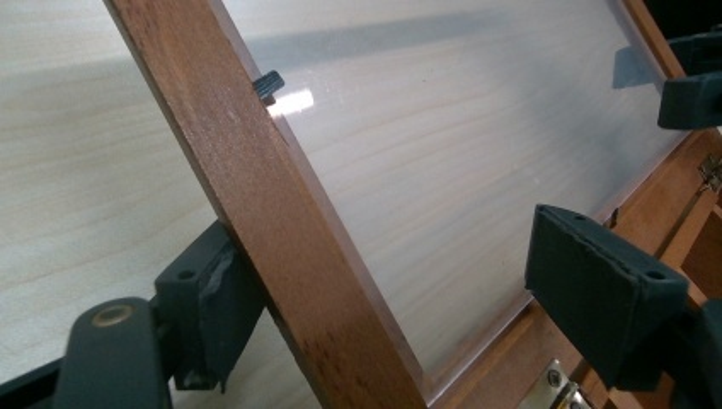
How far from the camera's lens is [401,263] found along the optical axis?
15.3cm

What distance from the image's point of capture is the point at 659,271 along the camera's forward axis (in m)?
0.064

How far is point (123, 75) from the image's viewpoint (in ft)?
0.479

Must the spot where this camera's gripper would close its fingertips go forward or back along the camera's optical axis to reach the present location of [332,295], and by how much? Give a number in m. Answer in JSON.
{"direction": "back", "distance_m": 0.039}

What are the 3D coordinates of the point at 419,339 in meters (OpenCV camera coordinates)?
(0.022, 0.051, 0.138)

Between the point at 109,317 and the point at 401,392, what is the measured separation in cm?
5.5

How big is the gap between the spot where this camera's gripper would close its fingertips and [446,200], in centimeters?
7.4

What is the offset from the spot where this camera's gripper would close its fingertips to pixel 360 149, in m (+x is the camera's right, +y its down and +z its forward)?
(-0.010, -0.034, 0.060)

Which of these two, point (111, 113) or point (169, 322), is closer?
point (169, 322)

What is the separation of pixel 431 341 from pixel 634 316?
86 mm

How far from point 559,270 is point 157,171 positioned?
0.430 ft

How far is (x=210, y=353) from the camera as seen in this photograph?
6.6cm

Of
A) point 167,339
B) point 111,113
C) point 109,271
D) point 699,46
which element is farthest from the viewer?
point 699,46

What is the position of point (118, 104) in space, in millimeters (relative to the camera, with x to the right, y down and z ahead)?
(-92, -38, 139)

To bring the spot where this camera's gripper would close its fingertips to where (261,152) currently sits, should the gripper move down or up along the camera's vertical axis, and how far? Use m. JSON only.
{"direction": "up", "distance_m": 0.018}

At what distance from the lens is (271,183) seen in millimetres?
72

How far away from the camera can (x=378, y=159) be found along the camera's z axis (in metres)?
0.175

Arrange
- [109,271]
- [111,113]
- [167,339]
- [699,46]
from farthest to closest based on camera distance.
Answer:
[699,46] → [111,113] → [109,271] → [167,339]

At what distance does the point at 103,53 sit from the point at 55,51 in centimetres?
1.5

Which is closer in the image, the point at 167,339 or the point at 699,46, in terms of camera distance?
the point at 167,339

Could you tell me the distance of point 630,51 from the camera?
0.222m

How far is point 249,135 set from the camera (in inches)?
2.83

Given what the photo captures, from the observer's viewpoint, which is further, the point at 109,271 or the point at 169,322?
the point at 109,271

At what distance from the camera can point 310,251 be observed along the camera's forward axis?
7.4 cm

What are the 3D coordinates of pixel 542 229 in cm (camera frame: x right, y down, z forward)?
(4.5, 0.6, 9.1)

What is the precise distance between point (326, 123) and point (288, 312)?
0.119 metres

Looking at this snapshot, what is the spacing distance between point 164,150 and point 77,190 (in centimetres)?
3.0
